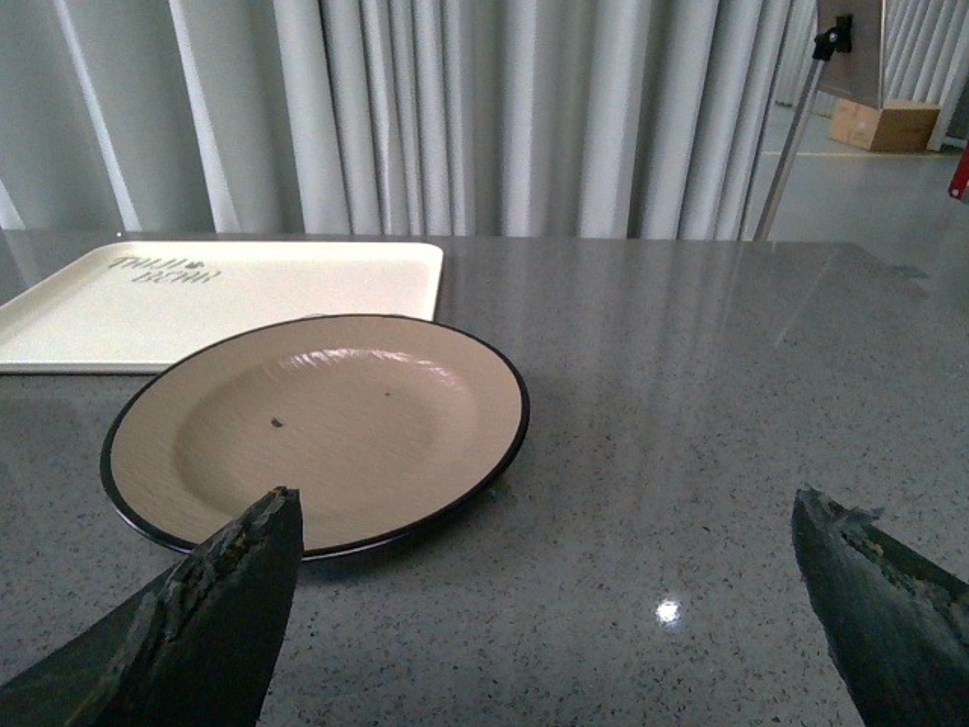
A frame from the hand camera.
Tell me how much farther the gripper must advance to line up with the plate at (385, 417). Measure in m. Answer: About 0.230 meters
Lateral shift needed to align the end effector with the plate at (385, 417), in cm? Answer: 7.0 centimeters to the left
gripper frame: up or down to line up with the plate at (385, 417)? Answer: Down
